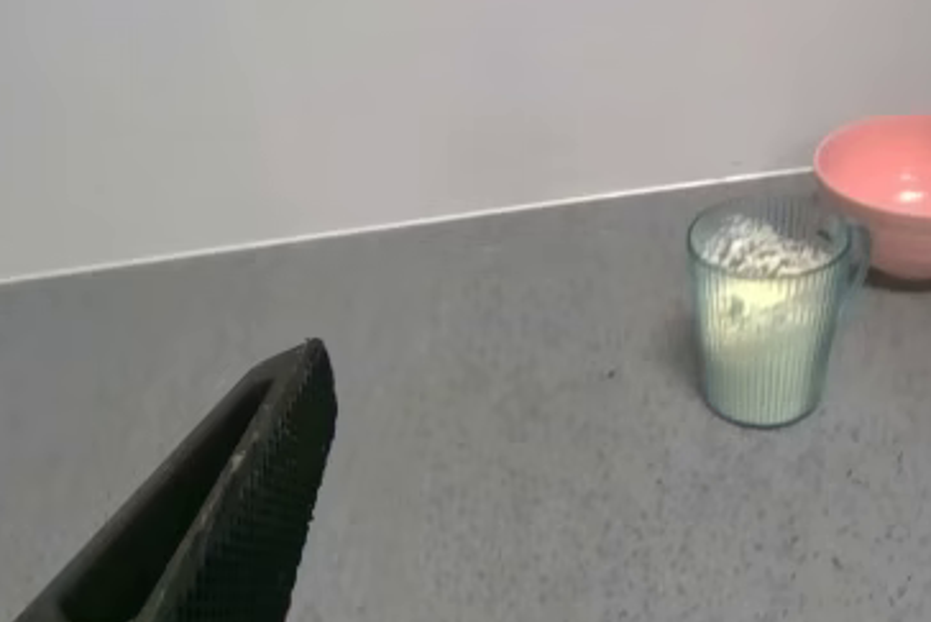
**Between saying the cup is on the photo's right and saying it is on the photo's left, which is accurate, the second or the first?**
The first

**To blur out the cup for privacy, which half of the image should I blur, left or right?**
Right

